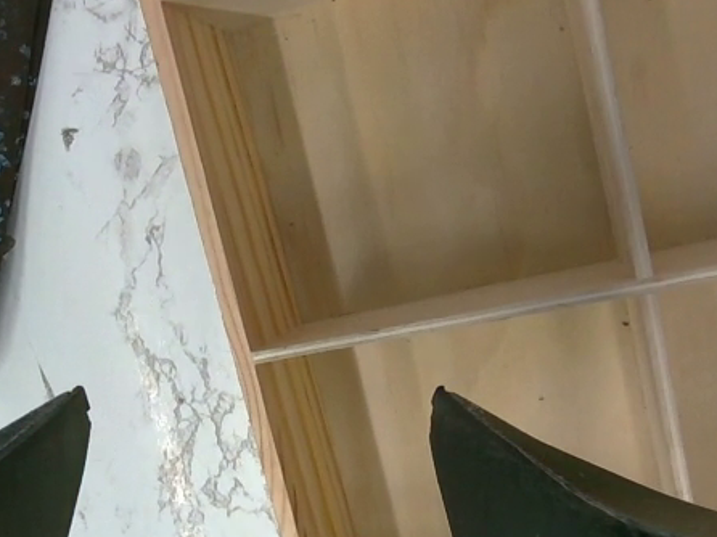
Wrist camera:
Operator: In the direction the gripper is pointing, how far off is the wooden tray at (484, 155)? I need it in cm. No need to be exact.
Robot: Approx. 9 centimetres.
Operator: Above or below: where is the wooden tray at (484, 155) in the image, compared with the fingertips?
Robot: The wooden tray at (484, 155) appears above the fingertips in the image.
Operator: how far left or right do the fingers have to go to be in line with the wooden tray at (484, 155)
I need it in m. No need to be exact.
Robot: My estimate is 0.07 metres right.
